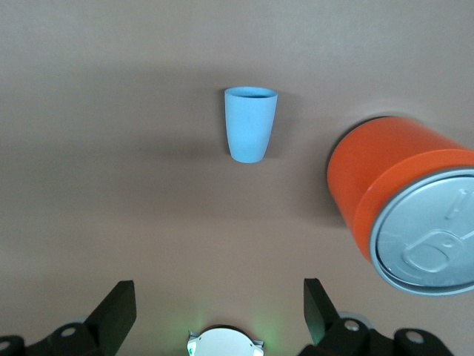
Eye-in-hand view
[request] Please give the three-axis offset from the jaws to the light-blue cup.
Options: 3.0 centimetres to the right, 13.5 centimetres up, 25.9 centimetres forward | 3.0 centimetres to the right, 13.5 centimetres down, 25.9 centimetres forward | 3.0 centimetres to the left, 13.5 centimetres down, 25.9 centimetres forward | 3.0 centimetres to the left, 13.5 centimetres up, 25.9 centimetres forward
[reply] 3.0 centimetres to the right, 13.5 centimetres up, 25.9 centimetres forward
